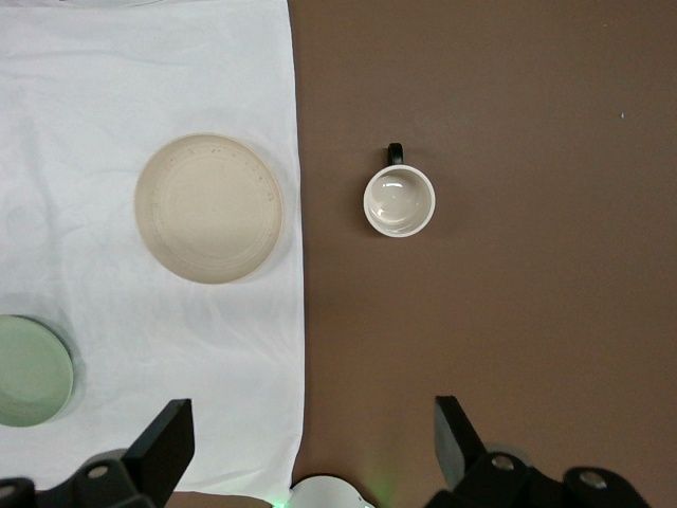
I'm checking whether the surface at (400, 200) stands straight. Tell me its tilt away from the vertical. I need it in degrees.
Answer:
81°
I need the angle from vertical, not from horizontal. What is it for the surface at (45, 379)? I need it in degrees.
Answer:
90°
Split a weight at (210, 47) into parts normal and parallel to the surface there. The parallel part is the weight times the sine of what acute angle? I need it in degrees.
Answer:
0°
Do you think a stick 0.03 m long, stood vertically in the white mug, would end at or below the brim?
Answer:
Yes
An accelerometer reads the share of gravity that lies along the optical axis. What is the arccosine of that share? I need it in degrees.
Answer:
11°
